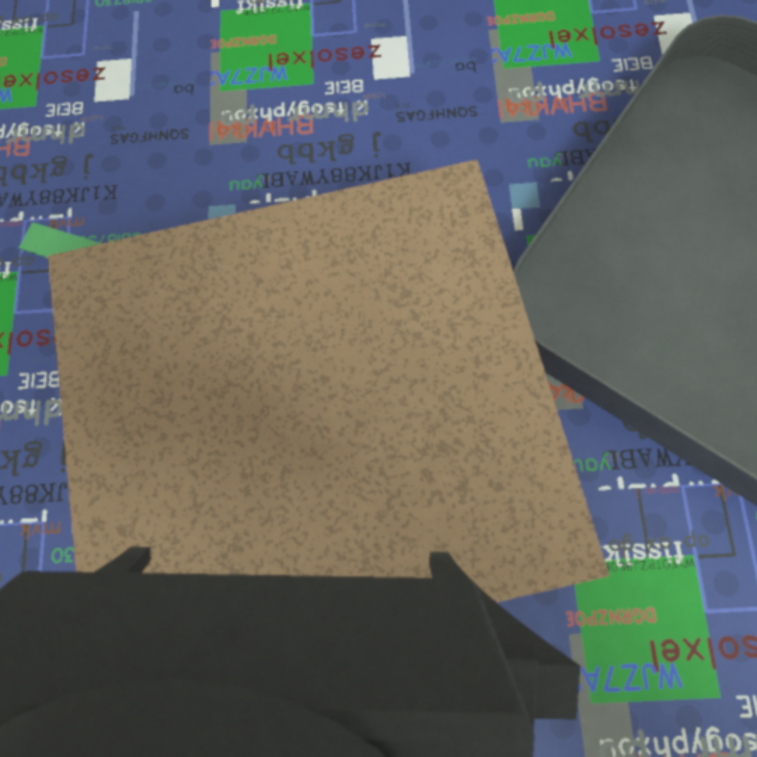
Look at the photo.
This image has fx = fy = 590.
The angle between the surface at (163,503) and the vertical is 90 deg.
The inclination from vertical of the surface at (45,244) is 90 deg.
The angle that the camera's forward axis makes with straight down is 15 deg.
